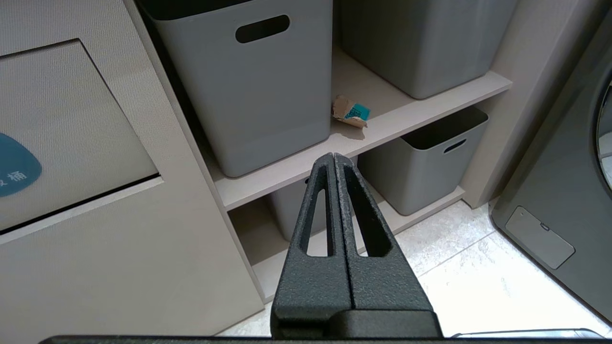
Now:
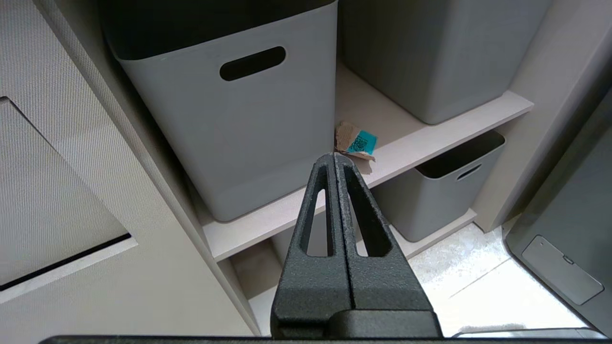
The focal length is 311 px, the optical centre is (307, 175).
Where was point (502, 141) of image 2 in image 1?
[485, 118]
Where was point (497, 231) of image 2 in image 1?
[484, 207]
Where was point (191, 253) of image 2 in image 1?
[207, 197]
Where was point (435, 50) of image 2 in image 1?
[420, 29]
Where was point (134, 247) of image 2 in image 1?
[161, 184]
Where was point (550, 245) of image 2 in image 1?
[529, 214]
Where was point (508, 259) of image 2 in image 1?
[493, 231]
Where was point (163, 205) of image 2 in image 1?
[186, 147]
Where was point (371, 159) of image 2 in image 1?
[364, 126]
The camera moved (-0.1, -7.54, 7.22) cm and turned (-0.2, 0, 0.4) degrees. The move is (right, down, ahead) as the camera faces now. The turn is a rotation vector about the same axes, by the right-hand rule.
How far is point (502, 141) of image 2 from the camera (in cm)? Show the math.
Same point in image 1: (485, 118)
Lens distortion: small
Without the rotation = (485, 118) rotated by (0.2, 0, -0.4) degrees = (485, 116)
Disparity in y = 116 - 141 = -25 px
Pixels from centre = 116 - 175 = -59 px
Depth = (focal length · move down - pixels from centre · move ahead) / disparity = (311 · (-7.54) - (-59) · 7.22) / (-25) = (-2344.94 - (-425.98)) / (-25) = -1918.96 / (-25) = 76.8 cm
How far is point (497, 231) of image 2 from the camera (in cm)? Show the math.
Same point in image 1: (484, 207)
Lens distortion: small
Without the rotation = (484, 207) rotated by (0.2, 0, -0.4) degrees = (484, 205)
Disparity in y = 205 - 231 = -26 px
Pixels from centre = 205 - 175 = 30 px
Depth = (focal length · move down - pixels from centre · move ahead) / disparity = (311 · (-7.54) - 30 · 7.22) / (-26) = (-2344.94 - 216.6) / (-26) = -2561.54 / (-26) = 98.5 cm
